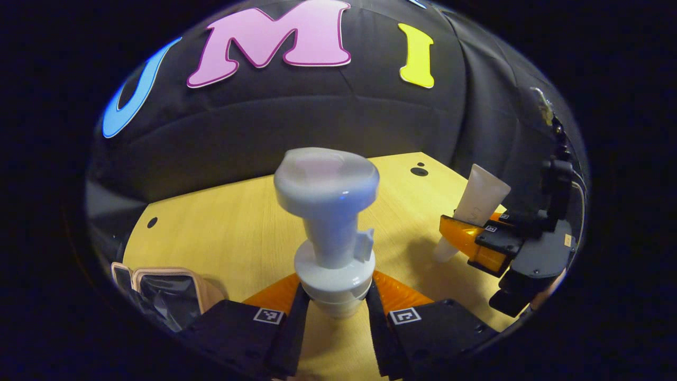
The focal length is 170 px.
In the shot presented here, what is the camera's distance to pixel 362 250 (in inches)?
3.45

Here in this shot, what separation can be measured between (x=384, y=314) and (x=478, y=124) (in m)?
0.770

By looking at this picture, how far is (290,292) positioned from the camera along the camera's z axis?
9.4 cm

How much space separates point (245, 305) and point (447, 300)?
0.116 metres

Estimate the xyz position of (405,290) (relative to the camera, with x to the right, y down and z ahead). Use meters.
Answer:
(0.043, 0.075, 0.094)

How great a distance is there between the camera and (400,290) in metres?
0.096

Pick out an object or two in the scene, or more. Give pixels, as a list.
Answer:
- pink-rimmed suitcase (166, 288)
- white pump bottle (331, 238)

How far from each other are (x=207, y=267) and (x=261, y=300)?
0.190 meters

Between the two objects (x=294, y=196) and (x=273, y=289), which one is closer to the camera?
(x=294, y=196)

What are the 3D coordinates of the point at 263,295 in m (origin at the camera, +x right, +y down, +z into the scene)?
(-0.052, 0.076, 0.085)

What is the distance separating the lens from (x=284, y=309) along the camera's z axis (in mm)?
73

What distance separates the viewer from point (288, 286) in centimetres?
10.2

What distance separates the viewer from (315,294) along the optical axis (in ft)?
0.278

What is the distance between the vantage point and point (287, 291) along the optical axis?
0.094 m

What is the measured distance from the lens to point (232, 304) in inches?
2.41
